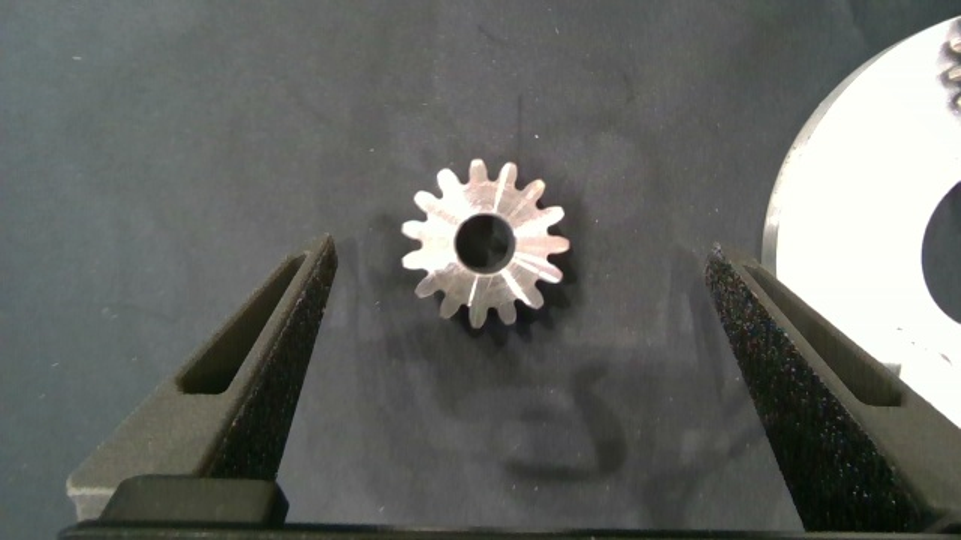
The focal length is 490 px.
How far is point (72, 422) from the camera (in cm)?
14.8
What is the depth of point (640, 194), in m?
0.15
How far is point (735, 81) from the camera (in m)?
0.14
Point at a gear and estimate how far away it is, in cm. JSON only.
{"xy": [488, 245], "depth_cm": 14.5}
